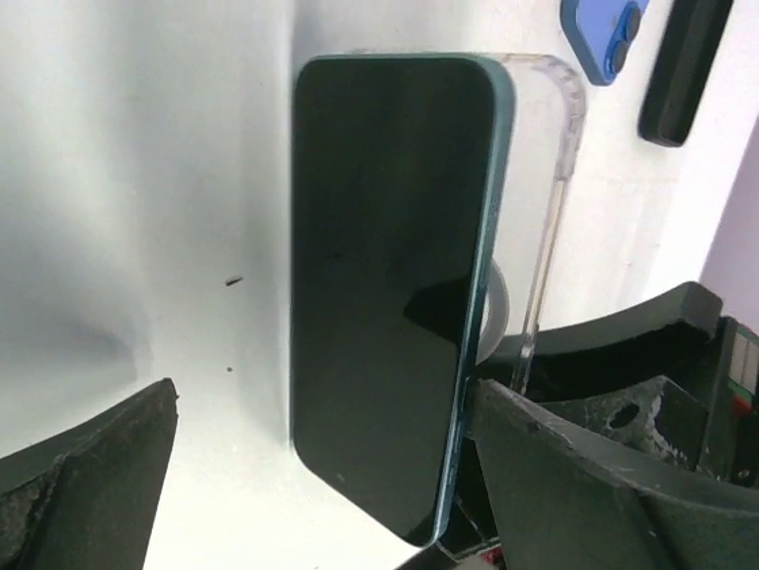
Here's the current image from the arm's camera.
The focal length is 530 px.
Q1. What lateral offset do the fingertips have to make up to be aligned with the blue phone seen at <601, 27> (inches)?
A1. Right: 5.4 inches

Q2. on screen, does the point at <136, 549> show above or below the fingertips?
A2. Below

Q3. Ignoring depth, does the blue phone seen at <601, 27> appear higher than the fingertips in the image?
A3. Yes

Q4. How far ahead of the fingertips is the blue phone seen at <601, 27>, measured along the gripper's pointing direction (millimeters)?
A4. 198 millimeters

